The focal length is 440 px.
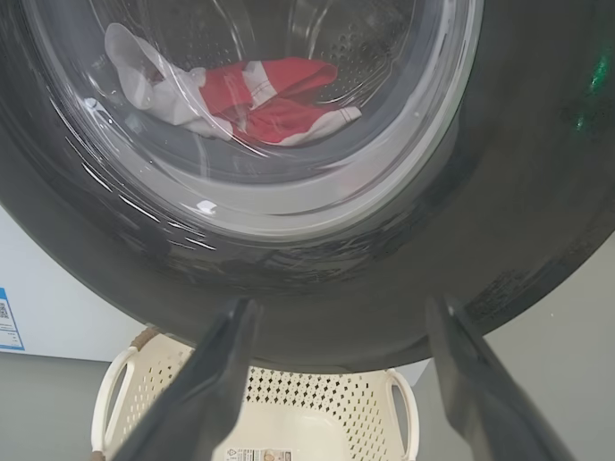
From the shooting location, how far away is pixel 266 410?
536mm

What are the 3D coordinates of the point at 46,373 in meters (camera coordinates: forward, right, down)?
(0.509, -0.302, 0.168)

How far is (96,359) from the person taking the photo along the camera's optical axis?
0.525 m

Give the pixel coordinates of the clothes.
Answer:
(256, 100)

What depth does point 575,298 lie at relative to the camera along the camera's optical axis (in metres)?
0.942

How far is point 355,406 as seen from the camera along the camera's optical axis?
1.785ft

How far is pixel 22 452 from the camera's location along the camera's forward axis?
435 mm

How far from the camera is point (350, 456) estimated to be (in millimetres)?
512

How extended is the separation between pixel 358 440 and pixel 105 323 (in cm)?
33.3

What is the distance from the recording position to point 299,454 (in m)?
0.499

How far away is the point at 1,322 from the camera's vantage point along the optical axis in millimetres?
479

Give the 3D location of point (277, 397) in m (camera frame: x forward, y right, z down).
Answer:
(0.548, -0.038, 0.216)
